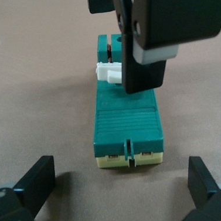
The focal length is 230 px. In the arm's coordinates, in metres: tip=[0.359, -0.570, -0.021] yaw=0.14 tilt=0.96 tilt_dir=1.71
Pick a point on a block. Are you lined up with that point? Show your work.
Block: pixel (126, 122)
Going straight down, the gripper lands at: (122, 169)
Gap right in the picture ≈ 0.005 m
Gap up in the picture ≈ 0.011 m
Picture right, in the arm's axes = (cos(yaw), sin(yaw)) = (cos(0.14), sin(0.14)) = (0.990, 0.140)
Picture up, in the arm's axes = (-sin(yaw), cos(yaw)) = (-0.140, 0.990)
Move = gap right × picture right + gap up × picture up = 0.005 × (0.990, 0.140) + 0.011 × (-0.140, 0.990) = (0.003, 0.012) m
Target = tip + move = (0.359, -0.570) + (0.003, 0.012) = (0.362, -0.558) m
Length of the move = √(0.003² + 0.012²) = 0.012 m
Lined up (within 0.02 m)? 0.012 < 0.02, so yes
